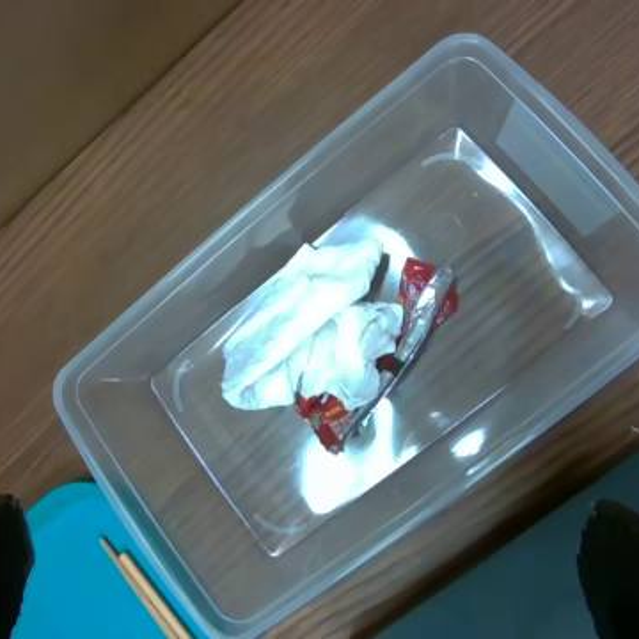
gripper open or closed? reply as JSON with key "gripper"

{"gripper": "open"}

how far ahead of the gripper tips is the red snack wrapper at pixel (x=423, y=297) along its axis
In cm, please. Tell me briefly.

26.9 cm.

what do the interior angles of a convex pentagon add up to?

540 degrees

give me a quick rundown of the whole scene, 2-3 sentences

A clear plastic bin sits at an angle on a brown wood-grain surface, holding crumpled white tissue-like material and a red and silver wrapper. At the lower left there's a bright blue item with a pair of thin wooden sticks on it. Dark gripper tips show at the left and right edges.

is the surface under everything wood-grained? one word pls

Yes

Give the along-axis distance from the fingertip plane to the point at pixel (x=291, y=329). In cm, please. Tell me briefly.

Looks like 26.5 cm.

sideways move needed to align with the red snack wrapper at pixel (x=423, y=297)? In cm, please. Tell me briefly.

Estimate: 7.5 cm right.

